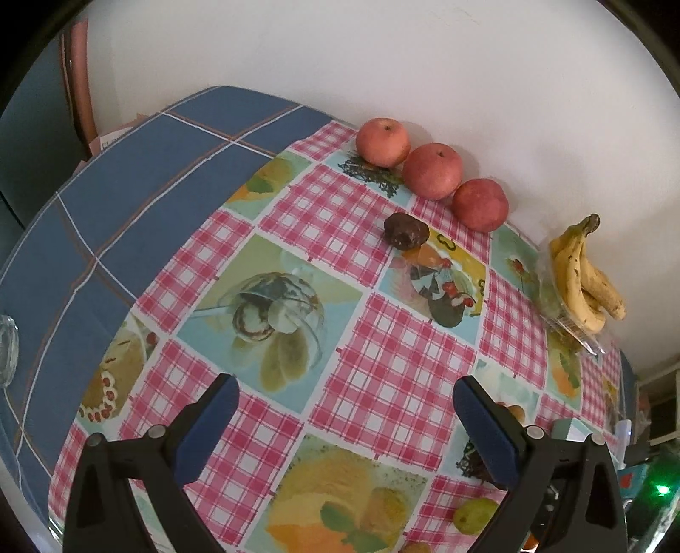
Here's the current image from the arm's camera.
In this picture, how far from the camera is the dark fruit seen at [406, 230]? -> 23 cm.
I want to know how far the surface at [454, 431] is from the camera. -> 20 cm.
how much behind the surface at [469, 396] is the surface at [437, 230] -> 20 cm.
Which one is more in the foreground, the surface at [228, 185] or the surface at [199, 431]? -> The surface at [199, 431].
